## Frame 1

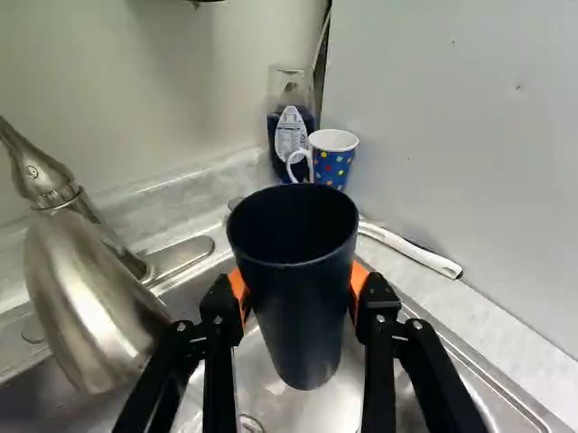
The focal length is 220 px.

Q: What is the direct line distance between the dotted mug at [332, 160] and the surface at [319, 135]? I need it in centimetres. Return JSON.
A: {"value_cm": 7}
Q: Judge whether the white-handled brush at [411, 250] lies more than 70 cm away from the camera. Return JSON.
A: {"value": false}
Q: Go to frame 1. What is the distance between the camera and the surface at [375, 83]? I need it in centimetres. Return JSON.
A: {"value_cm": 33}
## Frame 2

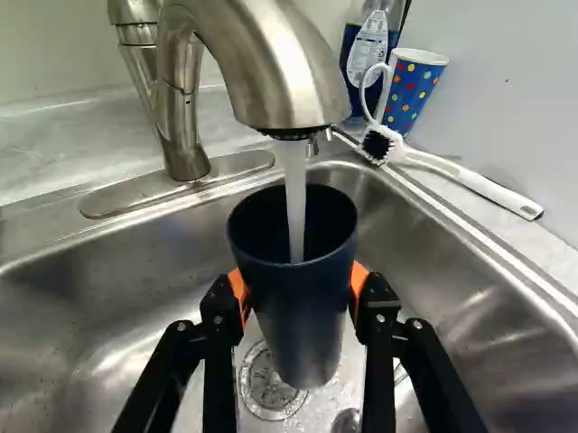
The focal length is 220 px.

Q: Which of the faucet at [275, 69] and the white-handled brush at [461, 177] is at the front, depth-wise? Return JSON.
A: {"value": "faucet"}
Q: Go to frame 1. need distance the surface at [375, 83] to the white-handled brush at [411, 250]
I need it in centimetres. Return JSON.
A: {"value_cm": 27}
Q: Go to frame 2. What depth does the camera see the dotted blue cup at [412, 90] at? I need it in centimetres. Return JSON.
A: {"value_cm": 34}
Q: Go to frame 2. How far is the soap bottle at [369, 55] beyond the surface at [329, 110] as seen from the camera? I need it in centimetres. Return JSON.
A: {"value_cm": 27}
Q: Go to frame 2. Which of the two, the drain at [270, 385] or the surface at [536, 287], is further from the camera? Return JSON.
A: {"value": "drain at [270, 385]"}
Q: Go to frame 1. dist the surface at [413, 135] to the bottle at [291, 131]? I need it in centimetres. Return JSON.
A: {"value_cm": 20}
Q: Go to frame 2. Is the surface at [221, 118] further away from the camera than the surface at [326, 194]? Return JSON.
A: {"value": true}
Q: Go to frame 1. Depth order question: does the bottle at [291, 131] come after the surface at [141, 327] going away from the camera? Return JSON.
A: {"value": true}
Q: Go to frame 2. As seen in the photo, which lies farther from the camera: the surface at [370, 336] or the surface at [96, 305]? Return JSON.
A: {"value": "surface at [96, 305]"}
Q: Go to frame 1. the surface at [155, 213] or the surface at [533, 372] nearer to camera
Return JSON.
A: {"value": "surface at [533, 372]"}
